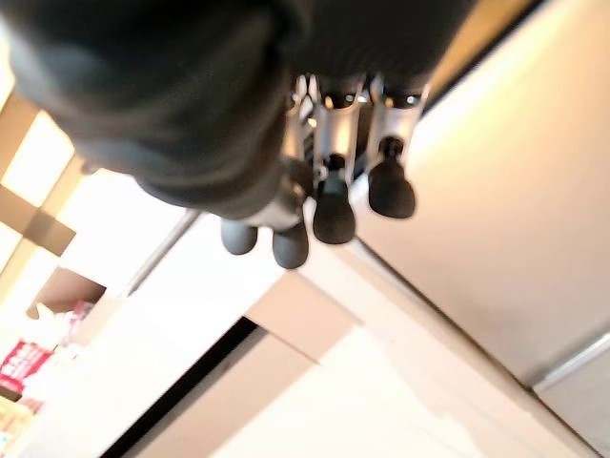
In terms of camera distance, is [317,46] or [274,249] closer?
[317,46]

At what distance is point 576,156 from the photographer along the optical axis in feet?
0.663

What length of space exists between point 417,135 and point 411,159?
0.015 meters

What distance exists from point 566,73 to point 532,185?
70 millimetres

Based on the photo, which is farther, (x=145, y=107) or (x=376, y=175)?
(x=376, y=175)

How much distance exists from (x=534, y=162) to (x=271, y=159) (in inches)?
8.75

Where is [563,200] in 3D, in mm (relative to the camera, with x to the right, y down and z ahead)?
(195, -30, 214)

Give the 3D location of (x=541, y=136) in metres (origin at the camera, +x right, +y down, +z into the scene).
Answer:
(0.166, -0.070, 0.199)

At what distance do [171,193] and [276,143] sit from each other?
2.4 centimetres

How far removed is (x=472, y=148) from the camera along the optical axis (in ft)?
0.666

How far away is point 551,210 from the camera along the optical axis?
218mm

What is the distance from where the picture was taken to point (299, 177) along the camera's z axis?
0.121 meters

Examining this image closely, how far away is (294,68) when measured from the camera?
0.200ft

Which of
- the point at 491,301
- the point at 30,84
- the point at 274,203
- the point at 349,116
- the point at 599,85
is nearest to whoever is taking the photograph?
the point at 30,84

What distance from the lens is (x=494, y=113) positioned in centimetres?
19.4

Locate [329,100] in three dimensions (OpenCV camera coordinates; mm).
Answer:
(14, -53, 112)

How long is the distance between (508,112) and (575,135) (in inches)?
1.95

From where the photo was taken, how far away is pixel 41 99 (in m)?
0.044

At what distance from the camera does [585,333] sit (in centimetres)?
25.9

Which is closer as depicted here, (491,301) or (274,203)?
(274,203)

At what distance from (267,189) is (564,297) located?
0.293 metres

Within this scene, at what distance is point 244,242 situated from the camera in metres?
0.120

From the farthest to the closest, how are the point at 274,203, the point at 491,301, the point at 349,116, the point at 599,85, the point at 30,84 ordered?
the point at 491,301, the point at 599,85, the point at 349,116, the point at 274,203, the point at 30,84
